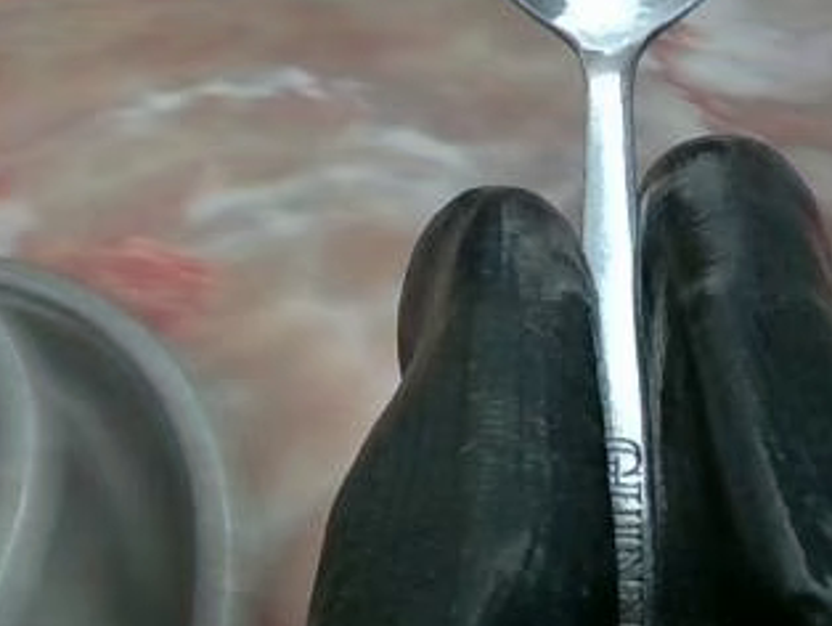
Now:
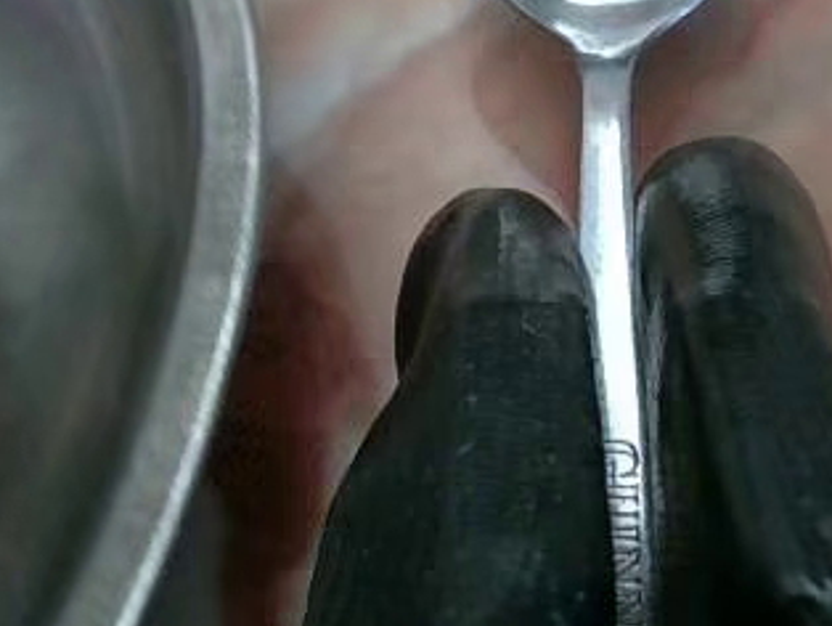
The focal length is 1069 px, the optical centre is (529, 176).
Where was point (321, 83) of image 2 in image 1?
[271, 514]
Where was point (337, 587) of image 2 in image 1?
on the gripper
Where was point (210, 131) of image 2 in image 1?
[208, 565]
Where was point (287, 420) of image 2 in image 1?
out of view
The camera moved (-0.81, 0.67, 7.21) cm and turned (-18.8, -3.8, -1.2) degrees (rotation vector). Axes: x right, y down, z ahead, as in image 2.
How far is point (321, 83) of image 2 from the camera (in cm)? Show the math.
In image 1: (271, 514)
Lens distortion: small
Without the rotation = (271, 514) rotated by (18.8, 3.8, 1.2) degrees = (352, 146)
Parallax in y = 146 − 83 = 63 px
Pixels from centre = 146 − 176 = -30 px
Depth = (focal length × move down − pixels from centre × move ahead) ÷ parallax = (1069 × 0.67 − (-30) × 7.21) ÷ 63 = (716.23 − (-216.3)) ÷ 63 = 932.53 ÷ 63 = 14.8 cm
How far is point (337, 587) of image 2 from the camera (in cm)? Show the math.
In image 1: it moves with the camera, so can't triangulate
Depth ≈ 6.1 cm
